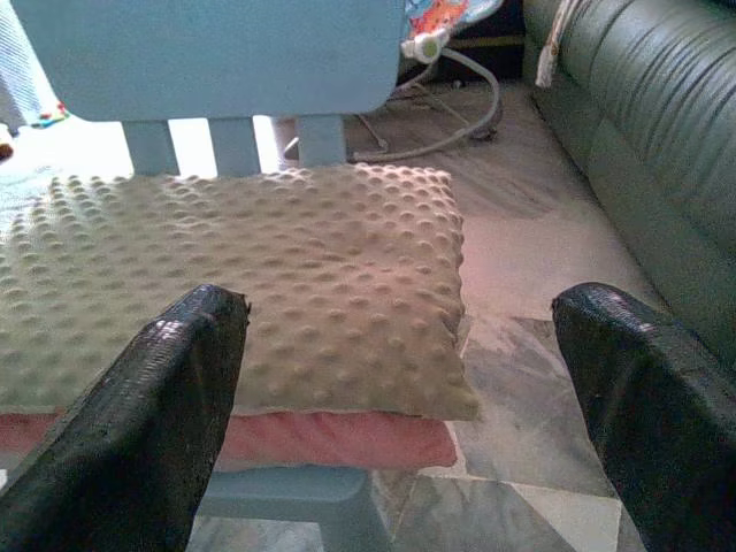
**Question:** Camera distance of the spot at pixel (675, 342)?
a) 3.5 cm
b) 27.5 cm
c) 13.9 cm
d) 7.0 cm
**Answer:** d

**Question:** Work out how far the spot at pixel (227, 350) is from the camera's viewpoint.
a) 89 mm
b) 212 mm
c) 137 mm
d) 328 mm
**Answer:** a

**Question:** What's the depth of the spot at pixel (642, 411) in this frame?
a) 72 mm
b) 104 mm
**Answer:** a

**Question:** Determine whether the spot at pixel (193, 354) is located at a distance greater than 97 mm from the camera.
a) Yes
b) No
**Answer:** b

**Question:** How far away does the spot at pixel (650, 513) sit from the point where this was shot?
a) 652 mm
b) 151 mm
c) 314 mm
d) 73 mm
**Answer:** d

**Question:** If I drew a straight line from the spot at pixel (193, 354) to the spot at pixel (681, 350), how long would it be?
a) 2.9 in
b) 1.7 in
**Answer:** a

